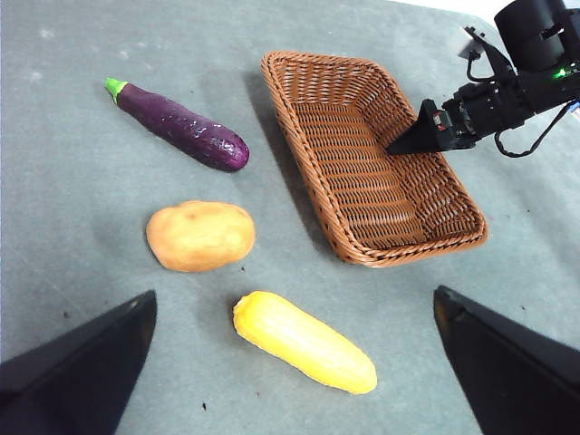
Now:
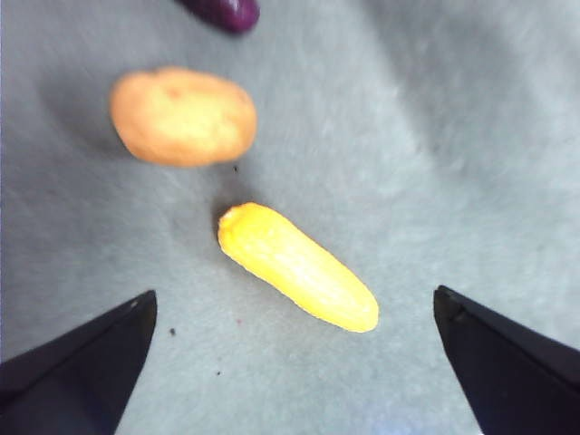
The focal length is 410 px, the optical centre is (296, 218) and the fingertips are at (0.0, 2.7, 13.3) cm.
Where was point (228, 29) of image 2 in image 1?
[228, 168]
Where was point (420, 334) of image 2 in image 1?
[422, 394]
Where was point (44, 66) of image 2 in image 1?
[97, 213]
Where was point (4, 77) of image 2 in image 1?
[69, 224]
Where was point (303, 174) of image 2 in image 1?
[297, 266]
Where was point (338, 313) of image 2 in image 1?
[341, 375]
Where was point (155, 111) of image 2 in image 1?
[179, 231]
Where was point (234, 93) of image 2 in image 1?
[235, 211]
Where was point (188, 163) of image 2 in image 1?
[205, 267]
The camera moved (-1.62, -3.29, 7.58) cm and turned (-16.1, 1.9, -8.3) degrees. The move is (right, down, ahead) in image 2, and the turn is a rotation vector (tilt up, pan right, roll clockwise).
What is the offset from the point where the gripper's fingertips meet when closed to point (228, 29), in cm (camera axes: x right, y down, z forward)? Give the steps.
Same point in image 1: (228, 168)
Lens distortion: small
Without the rotation = (228, 168) rotated by (16.1, -1.9, 8.3) degrees = (225, 32)
Disparity in x = 225 - 228 = -3 px, too small to triangulate
Estimated depth ≈ 32.3 cm
Right of the camera = (x - centre x) × depth / focal length = (228 - 296) × 32.3 / 410 = -5.4 cm
Down from the camera = (y - centre y) × depth / focal length = (29 - 218) × 32.3 / 410 = -14.9 cm
Offset = (right, down, depth) - fingertips = (-5.4, -14.9, 32.3) - (0.0, 2.7, 13.3) = (-5.4, -17.6, 19.0) cm
Would closing now pinch that exact spot? no
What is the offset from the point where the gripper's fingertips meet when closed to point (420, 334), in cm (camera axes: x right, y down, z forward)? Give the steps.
Same point in image 1: (422, 394)
Lens distortion: small
Without the rotation = (422, 394) rotated by (16.1, -1.9, 8.3) degrees = (382, 282)
Disparity in y = 282 - 334 = -52 px
Pixels from centre = 282 - 218 = 64 px
Depth = (focal length × move down - pixels from centre × move ahead) / disparity = (410 × (-3.29) - 64 × 7.58) / (-52) = (-1348.9 - 485.12) / (-52) = -1834.02 / (-52) = 35.3 cm
Right of the camera = (x - centre x) × depth / focal length = (420 - 296) × 35.3 / 410 = 10.7 cm
Down from the camera = (y - centre y) × depth / focal length = (334 - 218) × 35.3 / 410 = 10.0 cm
Offset = (right, down, depth) - fingertips = (10.7, 10.0, 35.3) - (0.0, 2.7, 13.3) = (10.7, 7.3, 22.0) cm
Would closing now pinch that exact spot? no
